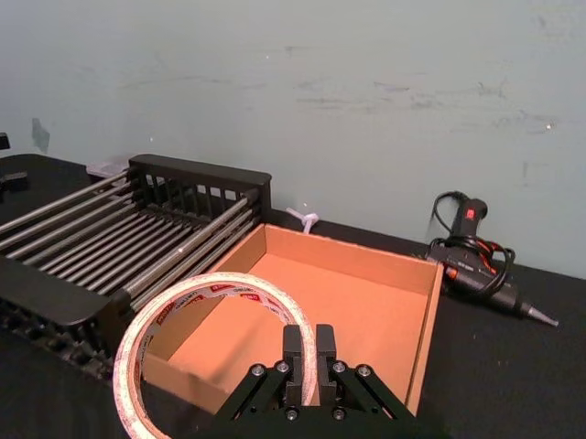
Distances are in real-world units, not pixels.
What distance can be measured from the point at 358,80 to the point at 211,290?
12.31 inches

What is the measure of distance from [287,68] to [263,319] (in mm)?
301

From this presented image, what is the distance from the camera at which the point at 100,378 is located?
284 millimetres

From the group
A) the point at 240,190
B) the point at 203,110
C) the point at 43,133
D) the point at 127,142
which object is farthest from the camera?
the point at 43,133

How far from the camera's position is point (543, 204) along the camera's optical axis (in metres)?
0.38

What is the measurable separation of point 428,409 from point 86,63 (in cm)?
70.6

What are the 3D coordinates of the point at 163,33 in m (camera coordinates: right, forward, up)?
(-0.187, 0.507, 0.272)

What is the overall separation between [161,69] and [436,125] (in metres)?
0.40

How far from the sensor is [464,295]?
1.151ft

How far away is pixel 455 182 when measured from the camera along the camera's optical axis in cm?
40.8

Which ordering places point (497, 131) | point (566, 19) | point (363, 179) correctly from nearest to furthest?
point (566, 19) → point (497, 131) → point (363, 179)

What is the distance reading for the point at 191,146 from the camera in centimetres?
57.7

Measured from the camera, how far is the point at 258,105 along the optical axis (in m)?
0.48

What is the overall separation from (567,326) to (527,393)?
9.8cm

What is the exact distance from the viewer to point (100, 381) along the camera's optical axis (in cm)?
28.7

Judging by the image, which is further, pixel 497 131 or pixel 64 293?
pixel 497 131

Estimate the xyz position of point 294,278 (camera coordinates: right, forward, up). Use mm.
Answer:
(-1, 395, -59)

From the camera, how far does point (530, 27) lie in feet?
1.04

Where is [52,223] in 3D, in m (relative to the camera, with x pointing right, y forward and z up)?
(-0.270, 0.397, 0.001)

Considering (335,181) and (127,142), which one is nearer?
(335,181)

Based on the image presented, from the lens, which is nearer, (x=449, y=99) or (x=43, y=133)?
(x=449, y=99)

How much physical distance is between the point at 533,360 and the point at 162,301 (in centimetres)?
29.4

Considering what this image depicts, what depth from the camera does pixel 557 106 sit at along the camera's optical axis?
33.3 cm
